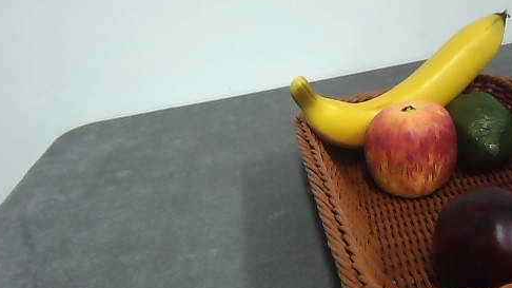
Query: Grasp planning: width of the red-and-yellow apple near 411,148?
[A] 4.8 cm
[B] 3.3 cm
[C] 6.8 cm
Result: C
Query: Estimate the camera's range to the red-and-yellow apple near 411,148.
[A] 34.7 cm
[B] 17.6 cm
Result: A
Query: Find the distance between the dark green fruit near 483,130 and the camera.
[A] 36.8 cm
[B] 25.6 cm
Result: A
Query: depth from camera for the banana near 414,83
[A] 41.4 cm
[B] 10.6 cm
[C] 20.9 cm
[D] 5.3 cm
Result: A
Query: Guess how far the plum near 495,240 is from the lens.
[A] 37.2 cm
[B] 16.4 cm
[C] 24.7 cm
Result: C
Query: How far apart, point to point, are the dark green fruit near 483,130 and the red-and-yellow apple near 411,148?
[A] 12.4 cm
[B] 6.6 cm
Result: B
